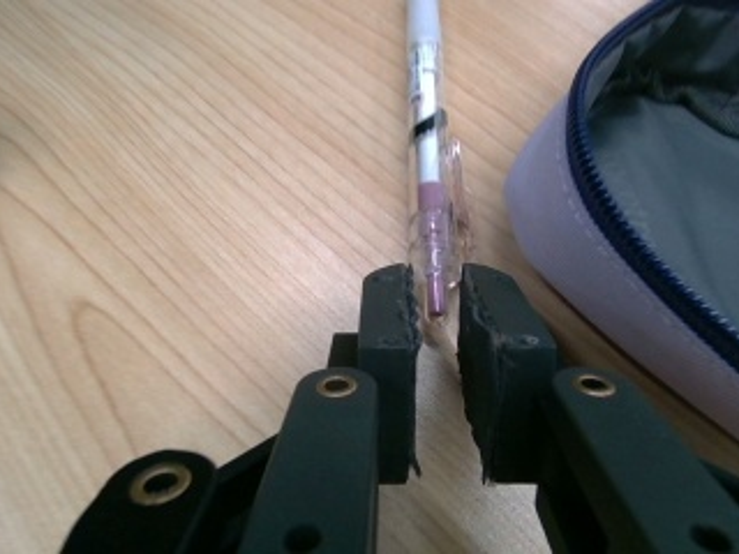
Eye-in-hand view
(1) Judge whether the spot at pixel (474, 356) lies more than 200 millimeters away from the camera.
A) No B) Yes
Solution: A
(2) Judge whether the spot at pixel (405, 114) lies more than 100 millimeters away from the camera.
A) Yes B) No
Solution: A
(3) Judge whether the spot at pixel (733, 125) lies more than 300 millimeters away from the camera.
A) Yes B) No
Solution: B
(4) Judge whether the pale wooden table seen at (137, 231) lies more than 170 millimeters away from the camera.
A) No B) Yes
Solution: A
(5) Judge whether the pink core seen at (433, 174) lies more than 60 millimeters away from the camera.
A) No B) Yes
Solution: B
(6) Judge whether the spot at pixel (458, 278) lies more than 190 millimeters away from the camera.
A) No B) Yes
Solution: A
